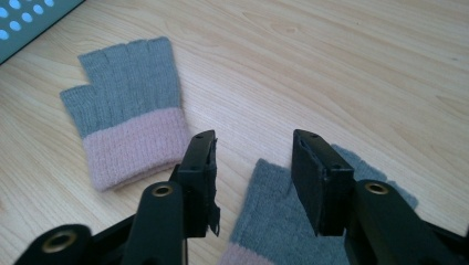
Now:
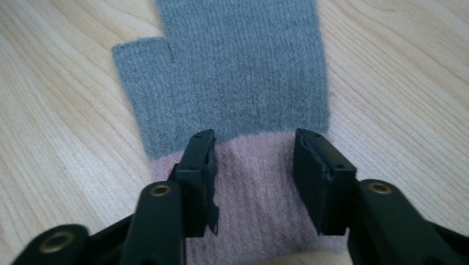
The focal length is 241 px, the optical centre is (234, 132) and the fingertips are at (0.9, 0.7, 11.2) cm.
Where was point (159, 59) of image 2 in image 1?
[88, 94]
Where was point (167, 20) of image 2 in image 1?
[90, 75]
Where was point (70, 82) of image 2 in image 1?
[38, 119]
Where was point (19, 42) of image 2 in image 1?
[6, 105]
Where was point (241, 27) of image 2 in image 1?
[131, 70]
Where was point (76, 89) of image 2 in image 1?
[42, 122]
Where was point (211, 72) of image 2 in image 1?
[116, 94]
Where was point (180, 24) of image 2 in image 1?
[98, 76]
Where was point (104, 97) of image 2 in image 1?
[58, 122]
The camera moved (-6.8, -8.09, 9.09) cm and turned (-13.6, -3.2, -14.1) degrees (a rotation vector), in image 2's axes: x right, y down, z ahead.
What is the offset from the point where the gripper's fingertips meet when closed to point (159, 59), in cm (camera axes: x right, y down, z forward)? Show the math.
In image 1: (88, 94)
Lens distortion: small
With the camera's turn undone = (88, 94) rotated by (13.6, 3.2, 14.1) degrees = (116, -1)
Shift in y = -1 - 59 = -60 px
Pixels from centre = -1 - 132 = -133 px
Depth = (focal length * move down - pixels from centre * move ahead) / shift = (241 * (-8.09) - (-133) * 9.09) / (-60) = (-1949.69 - (-1208.97)) / (-60) = -740.72 / (-60) = 12.3 cm
Right of the camera = (x - centre x) * depth / focal length = (159 - 234) * 12.3 / 241 = -3.8 cm
Down from the camera = (y - centre y) * depth / focal length = (59 - 132) * 12.3 / 241 = -3.7 cm
Offset = (right, down, depth) - fingertips = (-3.8, -3.7, 12.3) - (0.9, 0.7, 11.2) = (-4.7, -4.4, 1.1) cm
Between the fingers? no
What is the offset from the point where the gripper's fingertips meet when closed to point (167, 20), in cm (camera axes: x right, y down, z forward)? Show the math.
In image 1: (90, 75)
Lens distortion: small
With the camera's turn undone = (90, 75) rotated by (13.6, 3.2, 14.1) degrees = (120, -23)
Shift in x = 120 - 167 = -47 px
Pixels from centre = 120 - 234 = -114 px
Depth = (focal length * move right - pixels from centre * move ahead) / shift = (241 * (-6.8) - (-114) * 9.09) / (-47) = (-1638.8 - (-1036.26)) / (-47) = -602.54 / (-47) = 12.8 cm
Right of the camera = (x - centre x) * depth / focal length = (167 - 234) * 12.8 / 241 = -3.6 cm
Down from the camera = (y - centre y) * depth / focal length = (20 - 132) * 12.8 / 241 = -5.9 cm
Offset = (right, down, depth) - fingertips = (-3.6, -5.9, 12.8) - (0.9, 0.7, 11.2) = (-4.5, -6.6, 1.6) cm
Between the fingers? no
